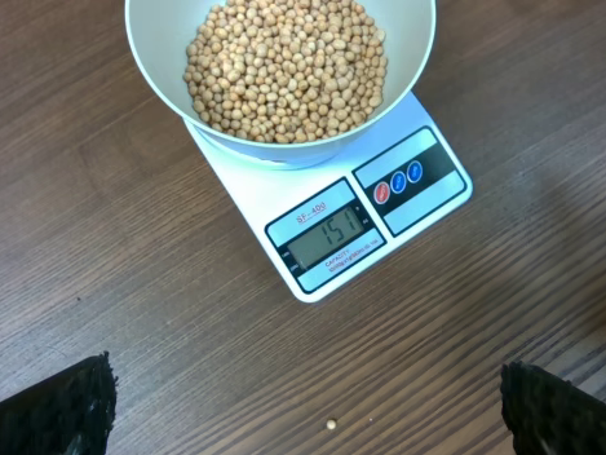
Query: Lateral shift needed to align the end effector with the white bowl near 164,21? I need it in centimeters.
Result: Around 9.3 centimeters left.
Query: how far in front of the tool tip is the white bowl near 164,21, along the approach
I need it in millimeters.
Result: Roughly 213 millimeters ahead of the tips.
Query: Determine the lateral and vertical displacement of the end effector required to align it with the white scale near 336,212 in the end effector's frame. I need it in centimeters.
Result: Shift 1.3 centimeters right and 4.3 centimeters down.
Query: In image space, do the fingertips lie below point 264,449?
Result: No.
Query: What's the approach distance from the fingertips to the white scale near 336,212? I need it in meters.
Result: Roughly 0.198 meters ahead of the tips.
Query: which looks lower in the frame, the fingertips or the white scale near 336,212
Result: The fingertips are lower in the frame.
